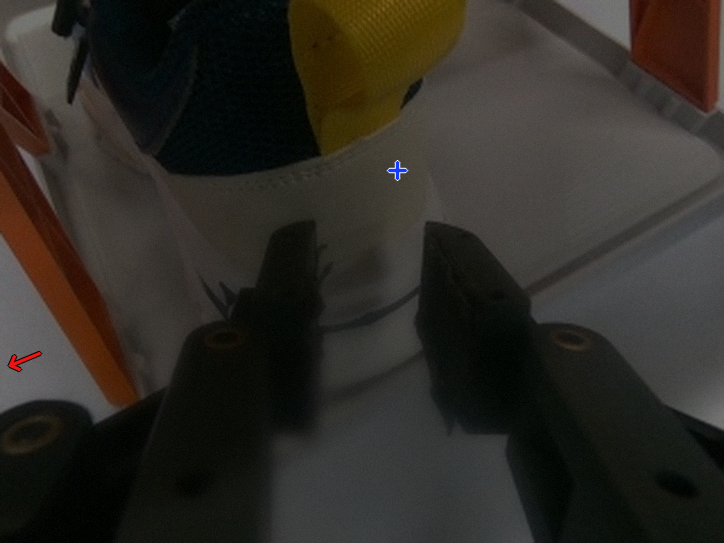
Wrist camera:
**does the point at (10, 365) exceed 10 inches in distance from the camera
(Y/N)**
N.

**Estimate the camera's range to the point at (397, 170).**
3.9 inches.

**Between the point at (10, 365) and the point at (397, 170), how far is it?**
5.3 inches.

